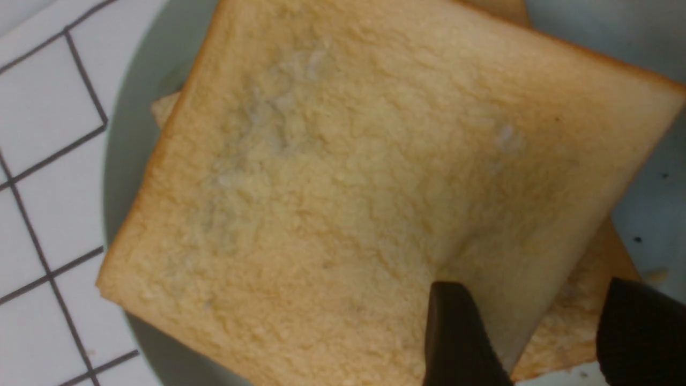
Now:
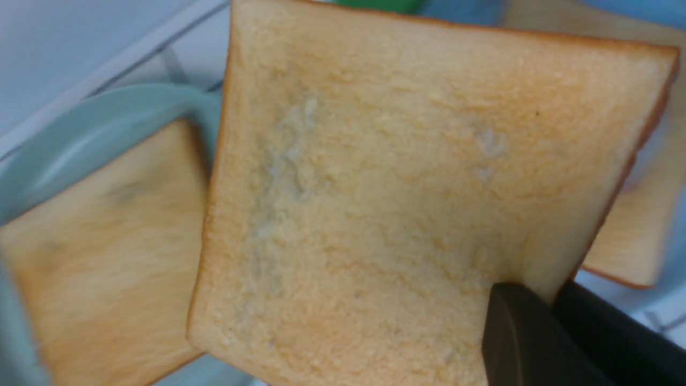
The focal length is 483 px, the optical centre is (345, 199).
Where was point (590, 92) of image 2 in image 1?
moved
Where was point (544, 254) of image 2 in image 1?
moved
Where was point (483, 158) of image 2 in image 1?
moved
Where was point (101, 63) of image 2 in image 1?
out of view
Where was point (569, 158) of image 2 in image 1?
moved
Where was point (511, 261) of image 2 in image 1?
moved
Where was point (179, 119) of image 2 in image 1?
out of view
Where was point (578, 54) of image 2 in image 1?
moved
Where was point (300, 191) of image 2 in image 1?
moved
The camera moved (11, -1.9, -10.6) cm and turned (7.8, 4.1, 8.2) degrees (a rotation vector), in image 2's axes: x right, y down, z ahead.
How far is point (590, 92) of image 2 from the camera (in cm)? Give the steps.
Match in image 1: it moved, so can't triangulate
Depth by eye ≈ 10.3 cm
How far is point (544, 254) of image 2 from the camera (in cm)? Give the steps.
Match in image 1: it moved, so can't triangulate
Depth by eye ≈ 10.6 cm
